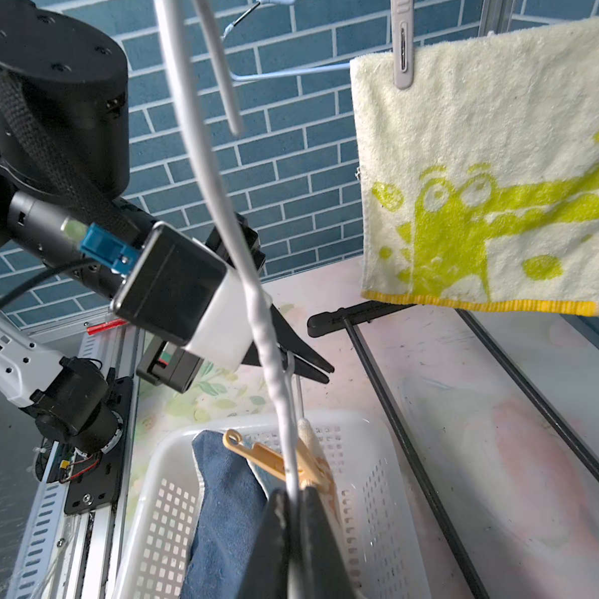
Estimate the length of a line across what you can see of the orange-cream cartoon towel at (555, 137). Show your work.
True size ≈ 25.2 cm
Edges: (550, 26), (565, 312)
Apparent size = √((565 - 550)² + (312 - 26)²) = 286 px
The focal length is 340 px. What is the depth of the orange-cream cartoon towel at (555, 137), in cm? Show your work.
Depth = focal length × true size / apparent size = 340 × 25.2 / 286 = 30.0 cm
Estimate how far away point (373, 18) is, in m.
0.536
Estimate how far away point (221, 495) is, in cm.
34.9
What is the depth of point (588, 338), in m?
0.526
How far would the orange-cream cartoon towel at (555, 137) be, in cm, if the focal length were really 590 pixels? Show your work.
Depth = focal length × true size / apparent size = 590 × 25.2 / 286 = 52.0 cm
